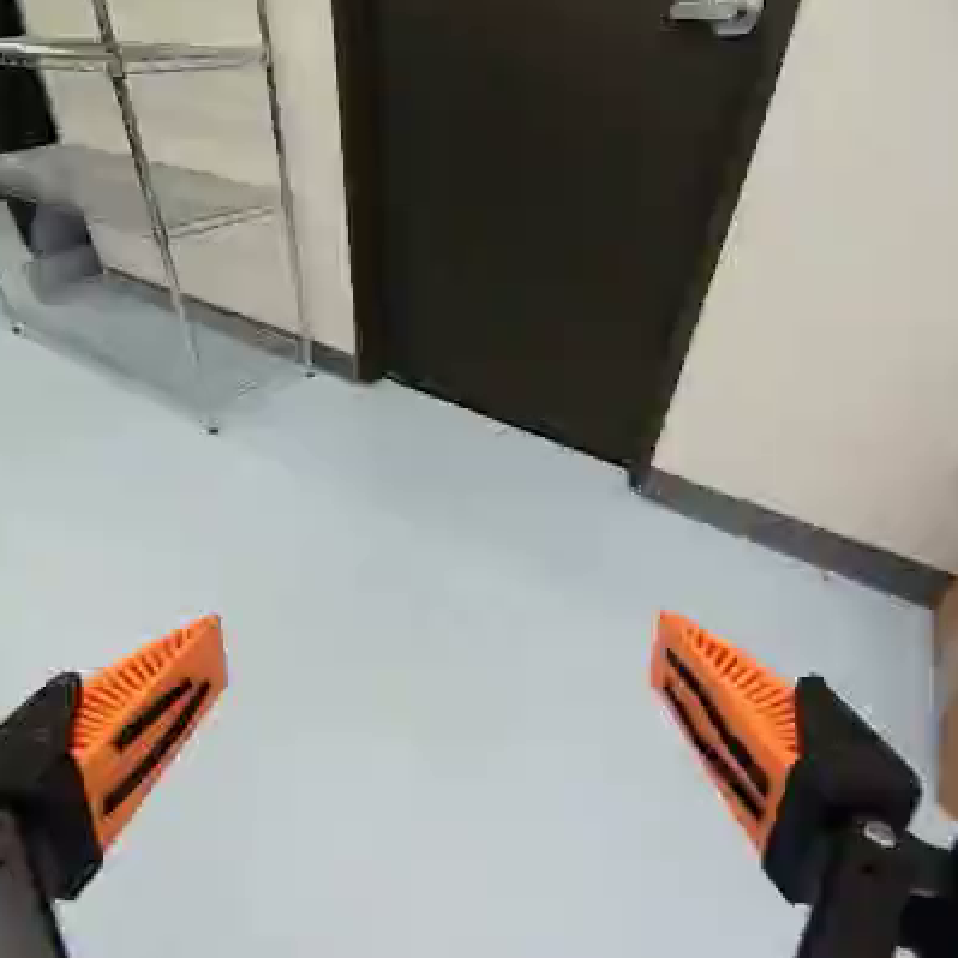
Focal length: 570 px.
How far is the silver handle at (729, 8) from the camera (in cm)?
88.9
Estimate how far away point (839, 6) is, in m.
0.82
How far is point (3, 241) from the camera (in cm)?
278.1
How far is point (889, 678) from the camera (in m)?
1.05
